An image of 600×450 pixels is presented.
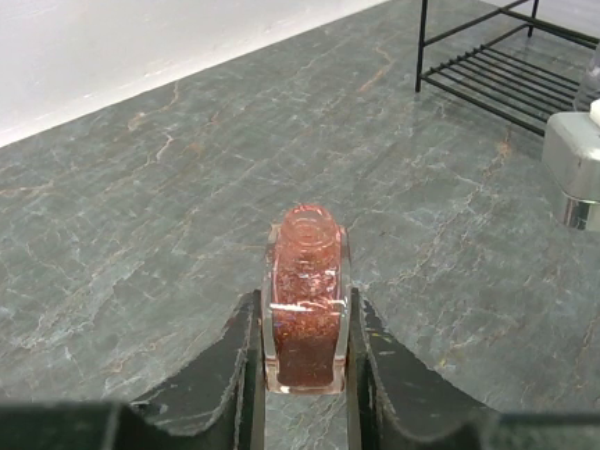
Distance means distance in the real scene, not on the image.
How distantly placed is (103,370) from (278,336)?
254mm

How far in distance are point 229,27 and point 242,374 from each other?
63.5cm

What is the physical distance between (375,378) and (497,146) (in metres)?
0.426

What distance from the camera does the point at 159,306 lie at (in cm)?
37.3

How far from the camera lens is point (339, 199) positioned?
444 mm

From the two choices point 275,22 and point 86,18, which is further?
point 275,22

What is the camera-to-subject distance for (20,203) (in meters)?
0.473

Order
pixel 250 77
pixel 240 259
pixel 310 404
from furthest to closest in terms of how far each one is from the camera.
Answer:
pixel 250 77 → pixel 240 259 → pixel 310 404

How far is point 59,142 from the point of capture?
0.543 meters

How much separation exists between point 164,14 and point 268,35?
0.139m

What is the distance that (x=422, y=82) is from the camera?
22.87 inches

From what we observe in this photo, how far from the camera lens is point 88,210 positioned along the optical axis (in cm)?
45.8

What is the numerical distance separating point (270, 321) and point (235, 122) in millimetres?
446

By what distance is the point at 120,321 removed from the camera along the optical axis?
366 millimetres

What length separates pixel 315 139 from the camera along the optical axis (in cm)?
51.1

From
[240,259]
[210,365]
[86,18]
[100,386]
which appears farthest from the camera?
[86,18]

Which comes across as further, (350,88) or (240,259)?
(350,88)

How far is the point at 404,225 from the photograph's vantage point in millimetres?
414

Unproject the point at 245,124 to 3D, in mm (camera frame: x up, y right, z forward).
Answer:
(99, -54, 542)

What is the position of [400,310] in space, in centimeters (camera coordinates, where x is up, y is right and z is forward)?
(-5.6, 6.6, 35.3)

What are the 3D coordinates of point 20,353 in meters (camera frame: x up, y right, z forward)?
(-0.083, -0.180, 0.353)

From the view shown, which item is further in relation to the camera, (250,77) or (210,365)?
(250,77)

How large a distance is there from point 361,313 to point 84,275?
1.043 feet
